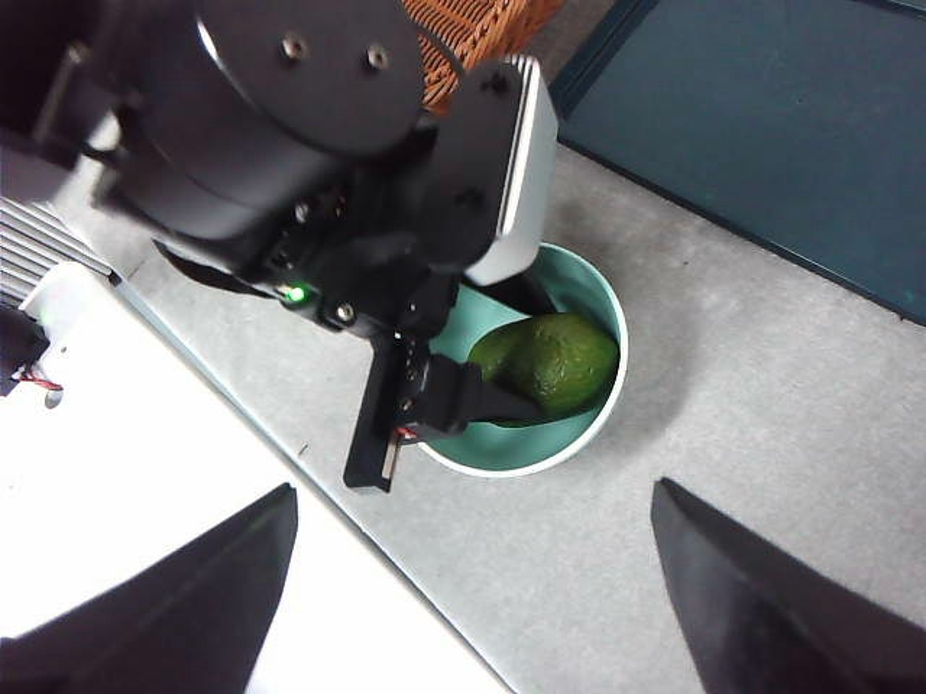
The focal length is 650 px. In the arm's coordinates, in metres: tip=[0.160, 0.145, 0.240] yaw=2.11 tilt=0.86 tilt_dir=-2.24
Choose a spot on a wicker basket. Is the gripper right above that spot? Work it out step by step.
Wicker basket: pixel (481, 29)
Where the gripper would land: (646, 582)
Offset right in the picture ≈ -0.054 m
Offset up in the picture ≈ 0.295 m
Picture right, in the arm's axes = (cos(yaw), sin(yaw)) = (cos(2.11), sin(2.11)) = (-0.513, 0.858)
Picture up, in the arm's axes = (-sin(yaw), cos(yaw)) = (-0.858, -0.513)
Move = offset right × picture right + offset up × picture up = -0.054 × (-0.513, 0.858) + 0.295 × (-0.858, -0.513) = (-0.225, -0.198) m
Goal = tip + move = (0.160, 0.145) + (-0.225, -0.198) = (-0.065, -0.053) m
Distance to move = √((-0.225)² + (-0.198)²) = 0.300 m
Lined up (within 0.02 m)? 0.300 ≥ 0.02, so no
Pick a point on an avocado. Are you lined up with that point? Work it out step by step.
Avocado: pixel (557, 360)
Where the gripper would land: (646, 582)
Offset right in the picture ≈ -0.024 m
Offset up in the picture ≈ 0.095 m
Picture right, in the arm's axes = (cos(yaw), sin(yaw)) = (cos(2.11), sin(2.11)) = (-0.513, 0.858)
Picture up, in the arm's axes = (-sin(yaw), cos(yaw)) = (-0.858, -0.513)
Move = offset right × picture right + offset up × picture up = -0.024 × (-0.513, 0.858) + 0.095 × (-0.858, -0.513) = (-0.069, -0.069) m
Goal = tip + move = (0.160, 0.145) + (-0.069, -0.069) = (0.091, 0.076) m
Distance to move = √((-0.069)² + (-0.069)²) = 0.098 m
Lined up (within 0.02 m)? 0.098 ≥ 0.02, so no
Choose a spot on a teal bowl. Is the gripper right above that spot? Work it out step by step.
Teal bowl: pixel (486, 448)
Where the gripper would land: (646, 582)
Offset right in the picture ≈ -0.069 m
Offset up in the picture ≈ 0.062 m
Picture right, in the arm's axes = (cos(yaw), sin(yaw)) = (cos(2.11), sin(2.11)) = (-0.513, 0.858)
Picture up, in the arm's axes = (-sin(yaw), cos(yaw)) = (-0.858, -0.513)
Move = offset right × picture right + offset up × picture up = -0.069 × (-0.513, 0.858) + 0.062 × (-0.858, -0.513) = (-0.018, -0.091) m
Goal = tip + move = (0.160, 0.145) + (-0.018, -0.091) = (0.142, 0.054) m
Distance to move = √((-0.018)² + (-0.091)²) = 0.093 m
Lined up (within 0.02 m)? 0.093 ≥ 0.02, so no
